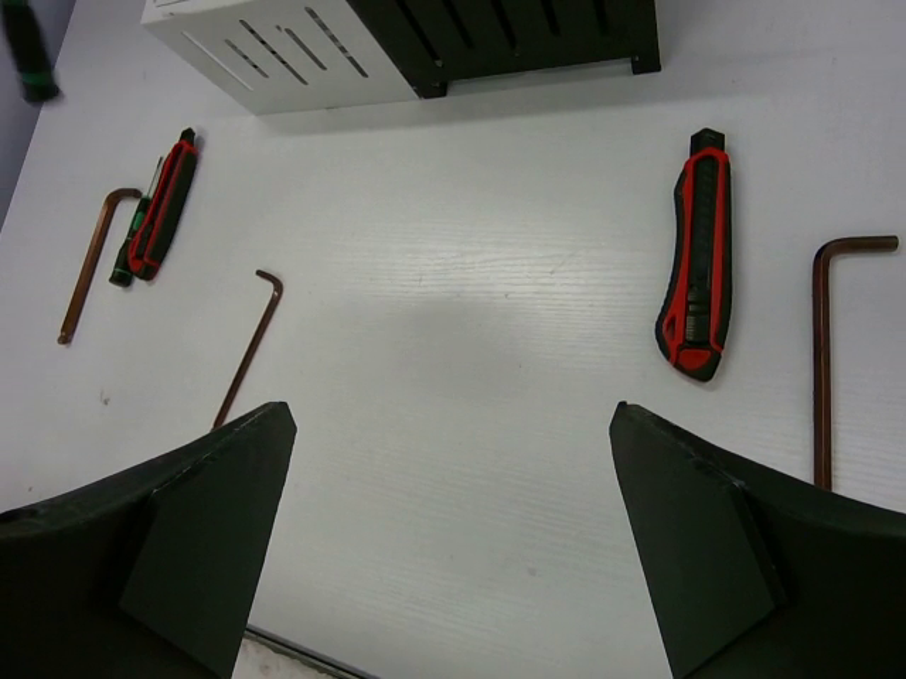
Question: If the copper hex key at (x=272, y=279) were knocked directly away from the brown hex key at (x=864, y=244), would it slide toward the right or left edge of the picture?
Answer: left

Question: If this photo were mirrored by mistake, on which side of the copper hex key at (x=272, y=279) would the brown hex key at (x=864, y=244) appear, left or right?
Answer: left

Question: To make 'the brown hex key at (x=864, y=244) is ___ the camera than the copper hex key at (x=272, y=279)' false, which would you put in the blank, closer to or farther from?
Answer: farther from

